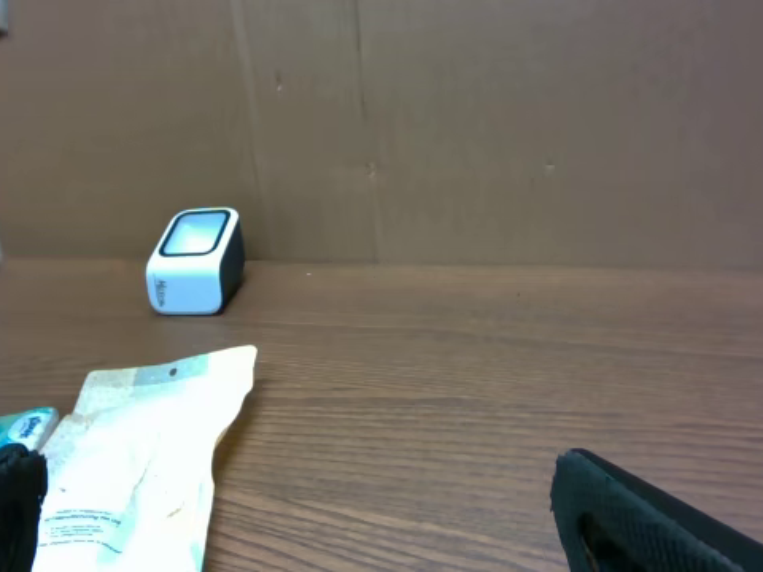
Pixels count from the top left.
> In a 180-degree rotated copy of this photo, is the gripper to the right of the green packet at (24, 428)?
no
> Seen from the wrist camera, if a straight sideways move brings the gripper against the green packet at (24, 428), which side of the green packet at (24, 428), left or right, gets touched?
right
